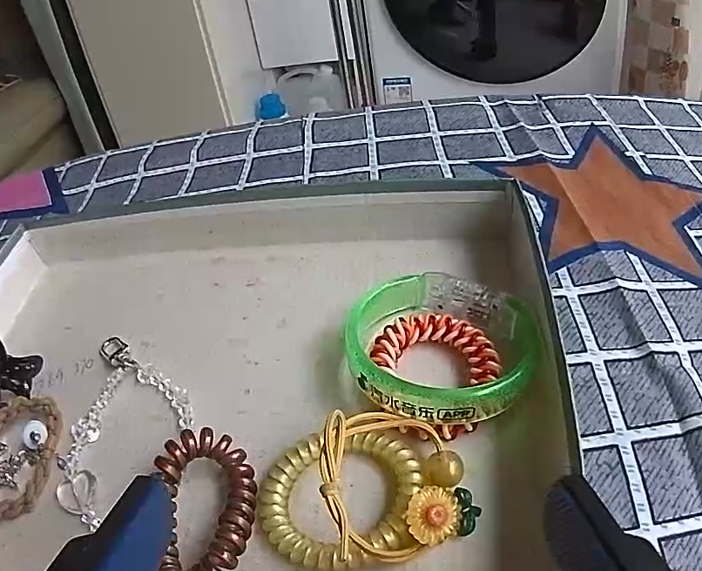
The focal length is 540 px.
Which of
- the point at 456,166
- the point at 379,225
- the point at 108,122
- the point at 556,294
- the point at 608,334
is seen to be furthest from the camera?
the point at 108,122

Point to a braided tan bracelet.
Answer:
(10, 457)

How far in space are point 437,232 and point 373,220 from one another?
33mm

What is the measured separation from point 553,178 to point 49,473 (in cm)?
30.5

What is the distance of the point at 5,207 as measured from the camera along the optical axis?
39.4 cm

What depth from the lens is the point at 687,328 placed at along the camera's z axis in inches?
8.18

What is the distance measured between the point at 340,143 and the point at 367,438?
232 millimetres

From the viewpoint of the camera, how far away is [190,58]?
2.991 ft

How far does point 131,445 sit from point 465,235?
0.184 m

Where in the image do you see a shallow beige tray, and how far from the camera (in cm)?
[241, 252], 28.1 cm

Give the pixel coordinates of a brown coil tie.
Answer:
(211,513)

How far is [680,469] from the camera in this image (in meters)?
0.163

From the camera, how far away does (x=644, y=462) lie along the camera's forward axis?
16.8 centimetres

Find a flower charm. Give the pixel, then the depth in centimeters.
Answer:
[433, 513], 15.6 centimeters

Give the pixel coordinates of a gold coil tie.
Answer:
(341, 500)

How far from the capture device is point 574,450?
144 mm

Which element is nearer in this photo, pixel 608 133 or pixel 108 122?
pixel 608 133

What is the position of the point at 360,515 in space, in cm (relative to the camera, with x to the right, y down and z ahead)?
(0.3, 7.7, 16.9)

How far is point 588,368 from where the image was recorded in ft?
0.664

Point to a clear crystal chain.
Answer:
[128,409]

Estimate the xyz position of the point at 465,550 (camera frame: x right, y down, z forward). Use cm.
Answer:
(3.7, 8.5, 15.6)

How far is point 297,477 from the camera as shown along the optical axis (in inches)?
7.16

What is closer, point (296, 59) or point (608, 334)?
point (608, 334)
